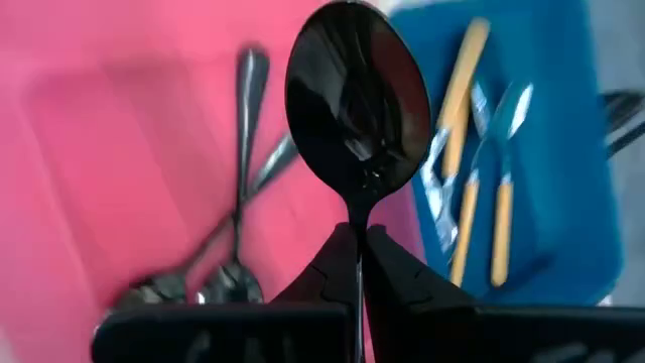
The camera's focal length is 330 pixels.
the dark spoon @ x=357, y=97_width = 3.9 cm.
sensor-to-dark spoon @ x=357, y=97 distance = 8.9 cm.
